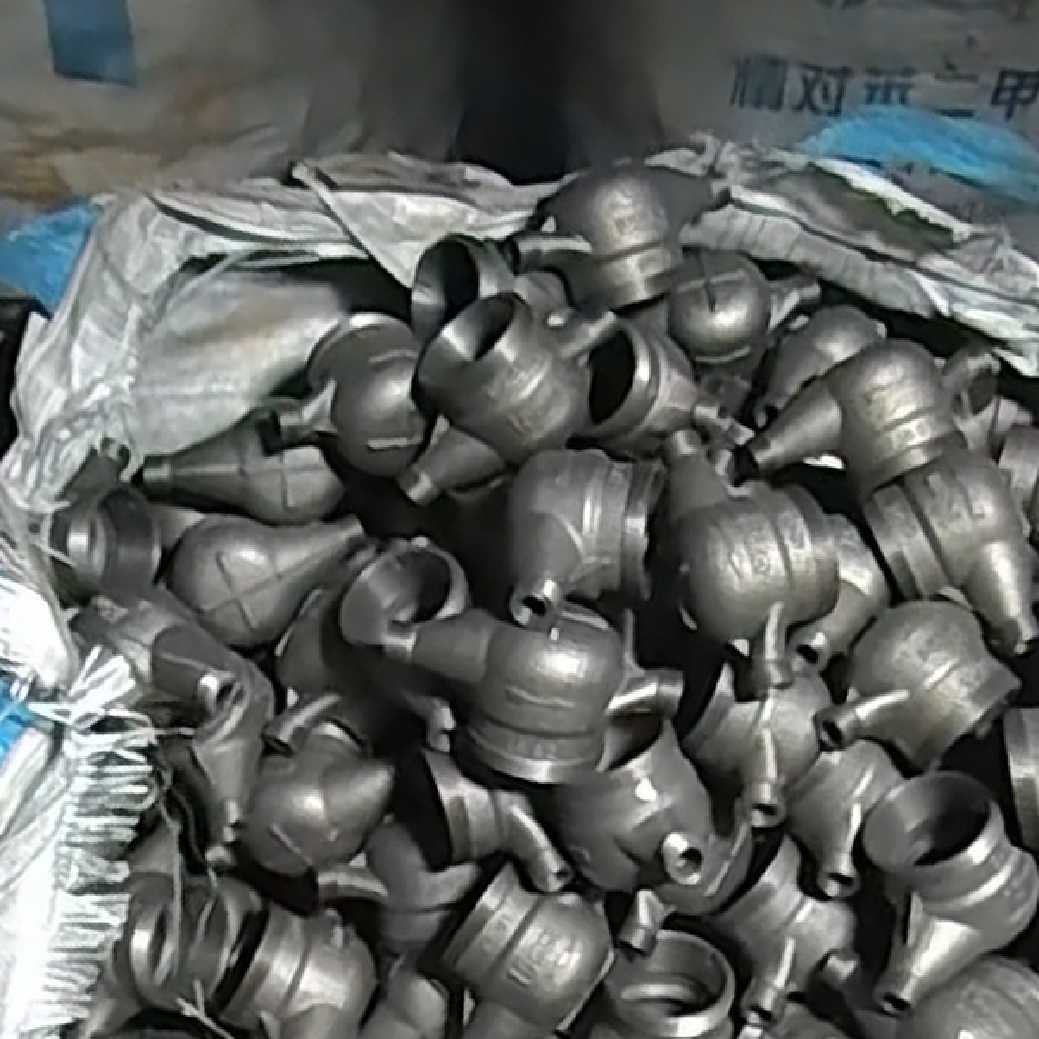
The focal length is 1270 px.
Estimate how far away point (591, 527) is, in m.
0.66
